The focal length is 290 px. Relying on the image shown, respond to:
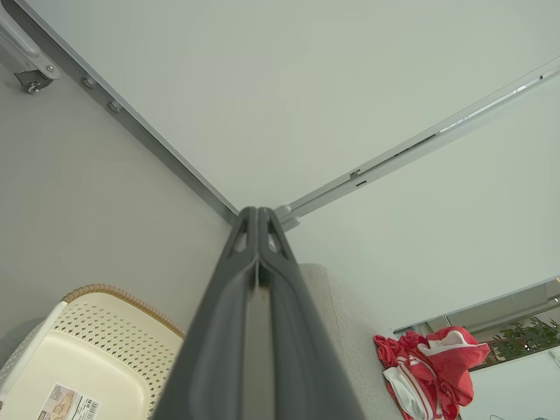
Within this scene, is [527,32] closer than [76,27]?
No

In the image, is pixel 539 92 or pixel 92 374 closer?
pixel 92 374

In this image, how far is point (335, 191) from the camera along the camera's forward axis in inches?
38.62

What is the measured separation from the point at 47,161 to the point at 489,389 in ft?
14.664

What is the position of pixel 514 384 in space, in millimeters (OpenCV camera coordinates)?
(2511, 1870, 3243)

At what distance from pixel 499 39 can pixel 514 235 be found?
0.764 m

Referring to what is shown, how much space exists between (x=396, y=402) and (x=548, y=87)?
2.881 ft

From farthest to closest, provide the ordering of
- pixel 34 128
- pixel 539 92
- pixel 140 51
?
pixel 539 92 > pixel 140 51 > pixel 34 128

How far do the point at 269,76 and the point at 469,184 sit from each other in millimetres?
740

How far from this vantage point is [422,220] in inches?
42.56

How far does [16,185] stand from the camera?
47.2 centimetres

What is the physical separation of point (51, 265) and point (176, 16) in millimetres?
593

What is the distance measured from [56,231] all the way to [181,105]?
17.50 inches

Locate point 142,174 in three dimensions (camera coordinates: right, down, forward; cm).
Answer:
(-39.1, -10.1, 78.1)

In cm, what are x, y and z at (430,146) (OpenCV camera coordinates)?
(44.4, -19.0, 89.2)

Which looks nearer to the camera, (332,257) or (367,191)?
(367,191)

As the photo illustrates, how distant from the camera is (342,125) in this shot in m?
0.830

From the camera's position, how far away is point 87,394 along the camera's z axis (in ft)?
1.399

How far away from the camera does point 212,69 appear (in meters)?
0.701

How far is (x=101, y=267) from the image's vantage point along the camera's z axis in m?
0.557

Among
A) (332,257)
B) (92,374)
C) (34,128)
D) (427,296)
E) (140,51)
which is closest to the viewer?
(92,374)

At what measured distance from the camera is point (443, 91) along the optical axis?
788 mm

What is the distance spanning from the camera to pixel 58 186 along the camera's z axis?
54.5 cm
